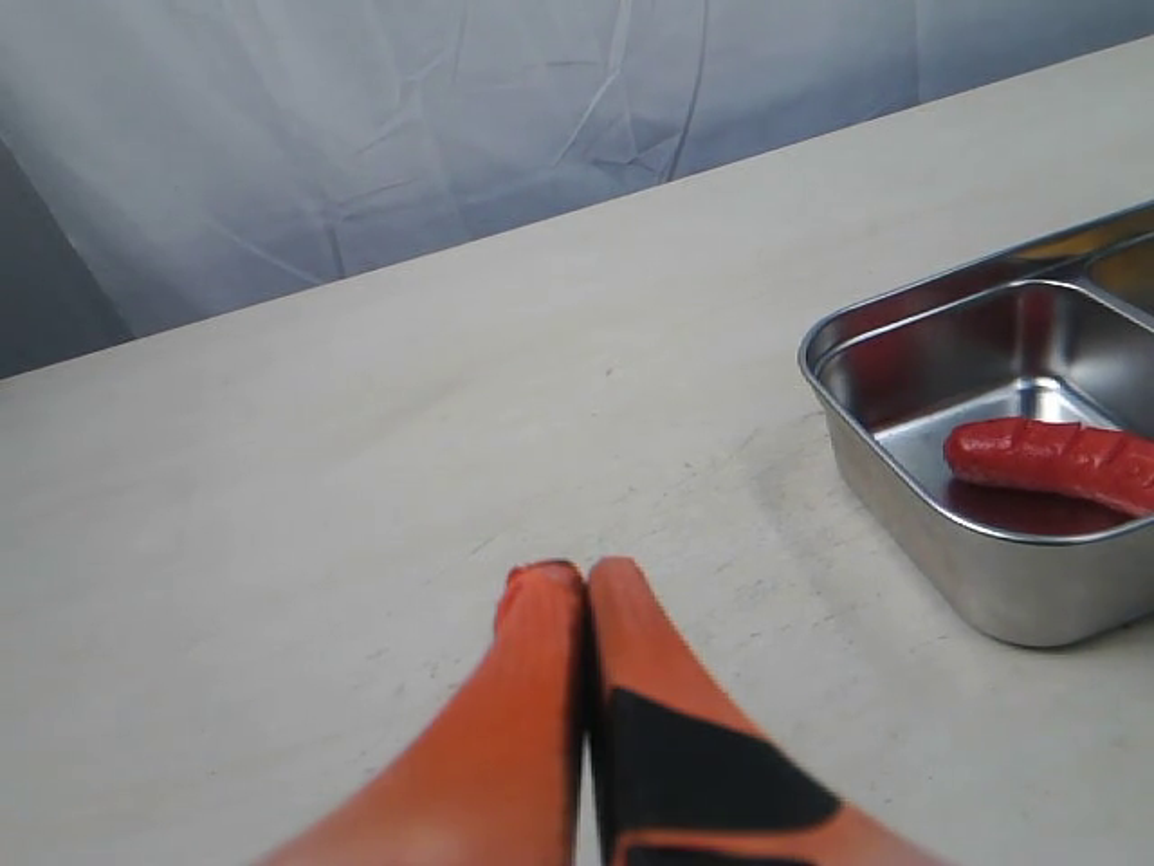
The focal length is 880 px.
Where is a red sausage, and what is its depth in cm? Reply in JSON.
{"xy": [1095, 464], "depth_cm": 32.5}
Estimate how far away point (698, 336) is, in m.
0.507
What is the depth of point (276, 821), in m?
0.314
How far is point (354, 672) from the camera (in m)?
0.362
